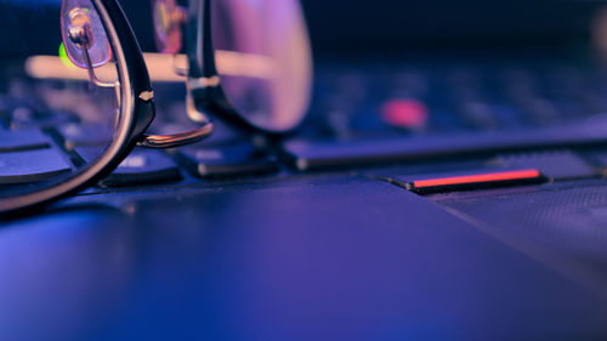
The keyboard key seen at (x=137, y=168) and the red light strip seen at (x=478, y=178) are 5.9 centimetres apart.
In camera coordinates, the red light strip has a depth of 10.6 centimetres.
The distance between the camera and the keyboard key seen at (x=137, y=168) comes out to 10.0 centimetres.
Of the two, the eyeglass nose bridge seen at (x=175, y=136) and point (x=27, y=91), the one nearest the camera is the eyeglass nose bridge seen at (x=175, y=136).
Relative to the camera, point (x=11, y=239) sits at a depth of 8.1 centimetres.
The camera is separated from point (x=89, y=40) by 9.1 centimetres.
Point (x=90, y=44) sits 9.1 centimetres from the camera.
